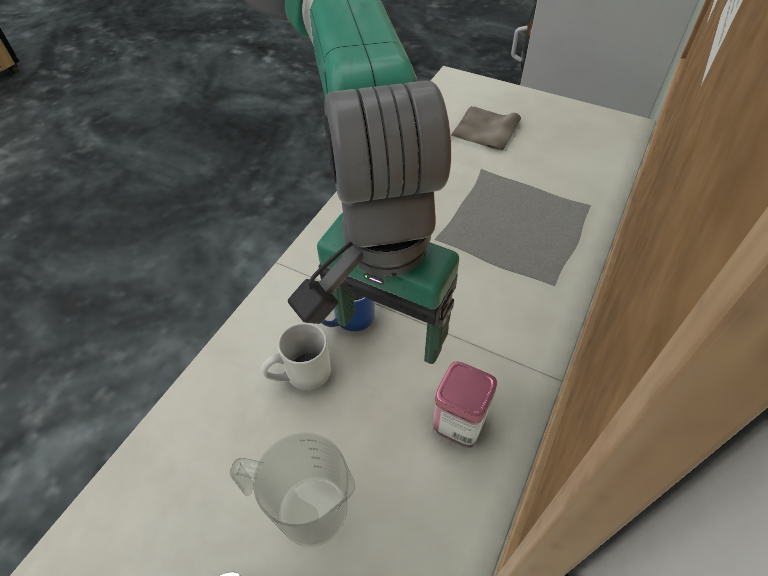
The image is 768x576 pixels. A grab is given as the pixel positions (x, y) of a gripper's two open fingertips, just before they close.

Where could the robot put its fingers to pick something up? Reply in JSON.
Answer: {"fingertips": [[434, 393], [492, 409]]}

